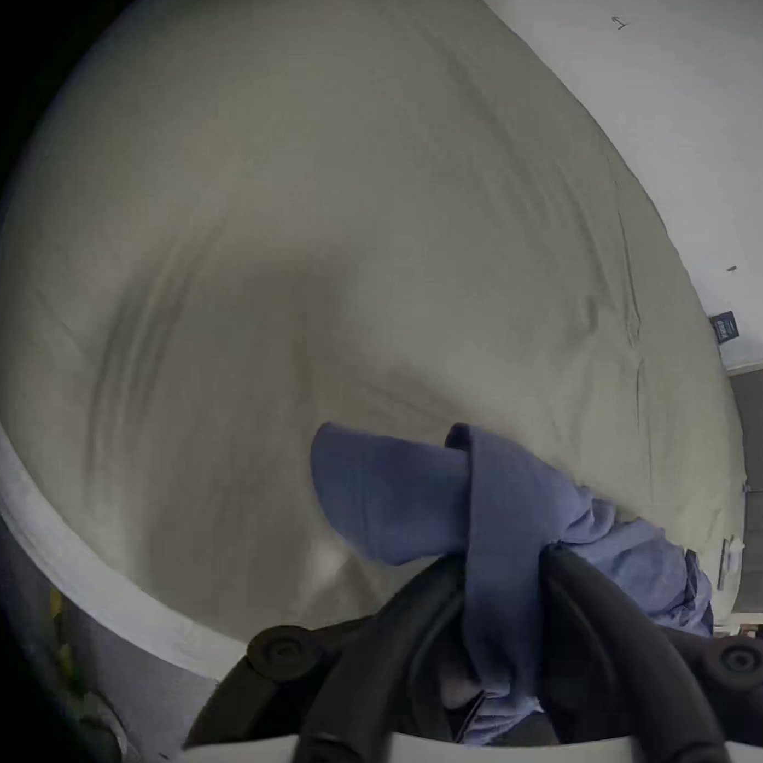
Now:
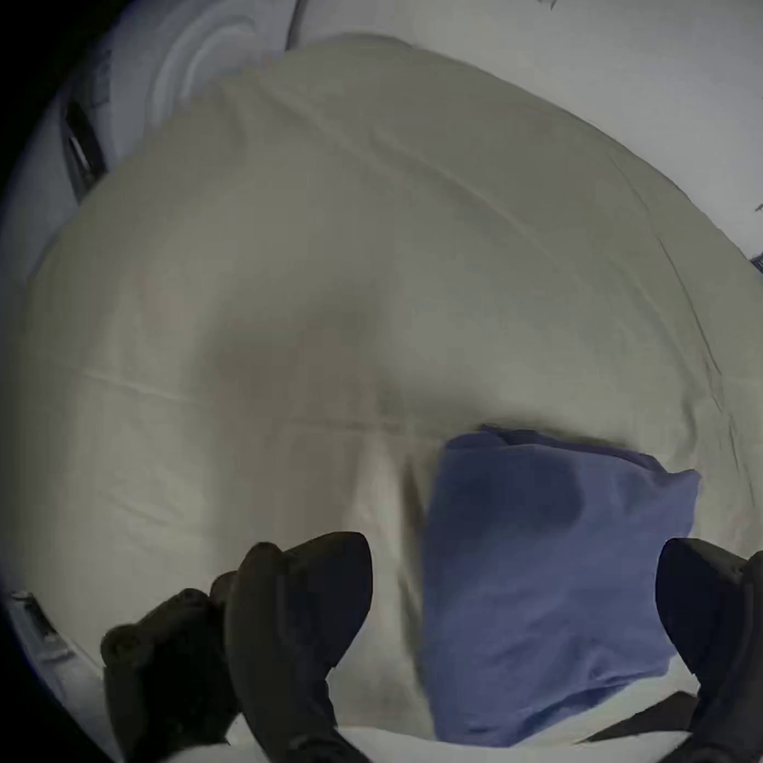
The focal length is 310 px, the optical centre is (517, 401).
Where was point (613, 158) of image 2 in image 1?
[609, 155]
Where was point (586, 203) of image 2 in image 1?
[562, 140]
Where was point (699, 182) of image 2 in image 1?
[683, 223]
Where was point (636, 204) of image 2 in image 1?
[610, 181]
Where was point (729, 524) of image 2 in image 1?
[618, 455]
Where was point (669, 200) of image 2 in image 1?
[646, 211]
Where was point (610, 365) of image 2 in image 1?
[522, 202]
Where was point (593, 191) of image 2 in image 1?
[574, 143]
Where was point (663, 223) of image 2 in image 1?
[629, 209]
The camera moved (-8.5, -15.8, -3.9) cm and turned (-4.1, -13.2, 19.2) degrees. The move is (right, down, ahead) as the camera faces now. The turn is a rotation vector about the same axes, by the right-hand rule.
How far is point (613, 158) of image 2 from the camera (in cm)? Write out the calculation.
Same point in image 1: (609, 155)
Lens distortion: too large to triangulate
Depth ≈ 53.2 cm
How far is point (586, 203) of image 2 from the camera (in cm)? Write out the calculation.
Same point in image 1: (562, 140)
Lens distortion: too large to triangulate
Depth ≈ 35.1 cm
